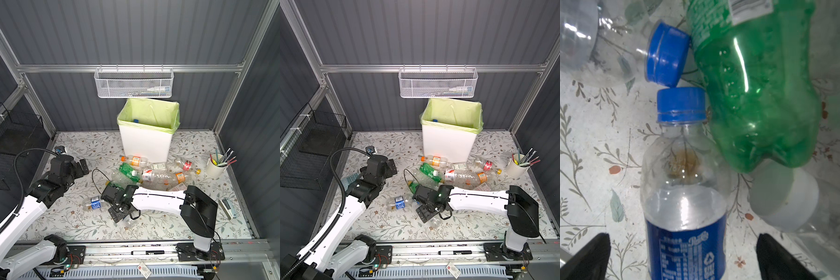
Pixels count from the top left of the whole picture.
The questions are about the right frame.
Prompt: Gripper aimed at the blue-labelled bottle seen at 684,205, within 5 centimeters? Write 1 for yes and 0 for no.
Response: 1

